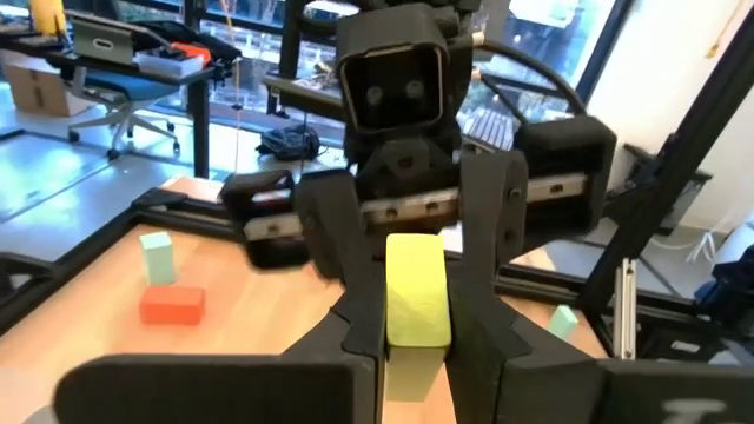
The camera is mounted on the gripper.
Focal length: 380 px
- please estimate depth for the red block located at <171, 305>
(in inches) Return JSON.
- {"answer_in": 16.6}
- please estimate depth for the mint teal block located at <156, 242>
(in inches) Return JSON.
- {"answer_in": 18.0}
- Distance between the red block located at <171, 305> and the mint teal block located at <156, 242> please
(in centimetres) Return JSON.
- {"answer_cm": 8.5}
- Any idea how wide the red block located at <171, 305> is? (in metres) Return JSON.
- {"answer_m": 0.042}
